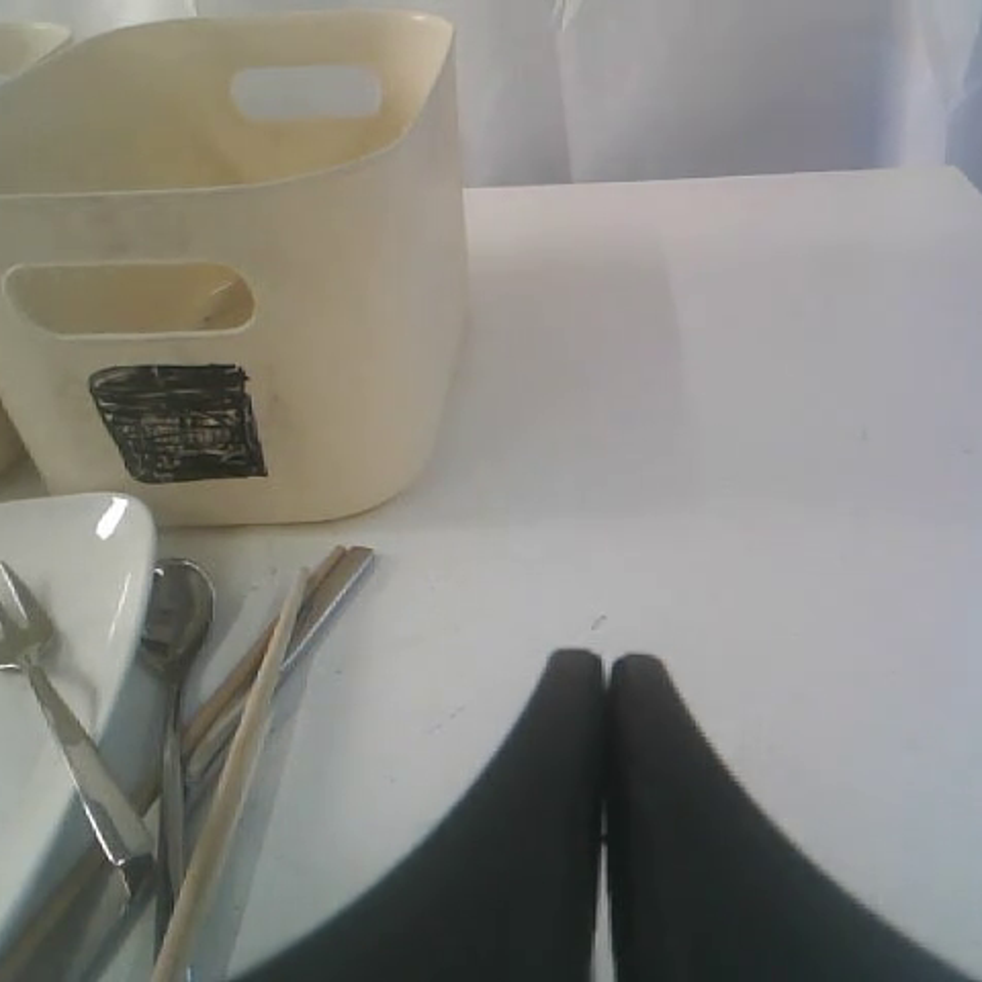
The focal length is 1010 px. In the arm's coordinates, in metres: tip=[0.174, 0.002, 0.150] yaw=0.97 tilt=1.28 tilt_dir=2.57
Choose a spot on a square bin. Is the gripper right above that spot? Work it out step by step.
Square bin: pixel (324, 269)
Where the gripper would land: below the image
Offset right in the image ≈ -0.092 m
Offset up in the image ≈ 0.217 m
Image right, in the arm's axes = (cos(yaw), sin(yaw)) = (cos(0.97), sin(0.97)) = (0.565, 0.825)
Image up, in the arm's axes = (-sin(yaw), cos(yaw)) = (-0.825, 0.565)
Move = offset right · image right + offset up · image up = -0.092 · (0.565, 0.825) + 0.217 · (-0.825, 0.565) = (-0.231, 0.047) m
Goal = tip + move = (0.174, 0.002) + (-0.231, 0.047) = (-0.057, 0.049) m
Distance to move = √((-0.231)² + 0.047²) = 0.236 m
Lined up (within 0.02 m)? 0.236 ≥ 0.02, so no
